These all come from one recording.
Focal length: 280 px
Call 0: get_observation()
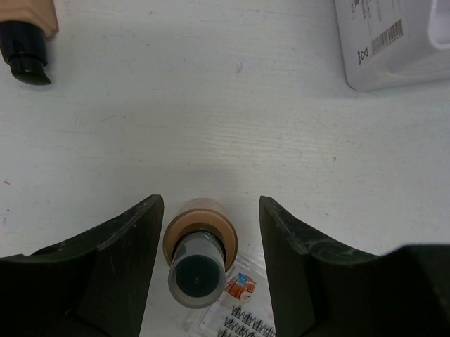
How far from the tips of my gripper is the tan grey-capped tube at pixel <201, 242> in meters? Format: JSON {"answer_m": 0.049}
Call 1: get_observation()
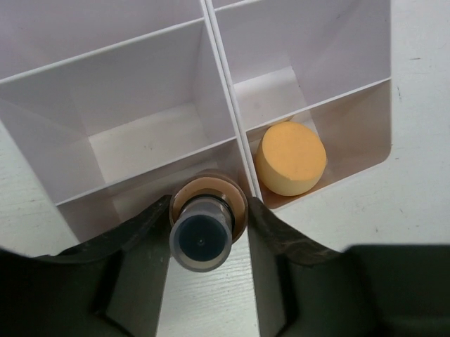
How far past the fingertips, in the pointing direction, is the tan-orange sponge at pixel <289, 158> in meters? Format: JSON {"answer_m": 0.021}
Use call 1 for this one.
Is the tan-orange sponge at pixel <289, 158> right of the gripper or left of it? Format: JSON {"answer": "right"}
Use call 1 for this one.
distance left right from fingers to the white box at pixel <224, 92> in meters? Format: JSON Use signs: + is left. {"left_m": -0.008}
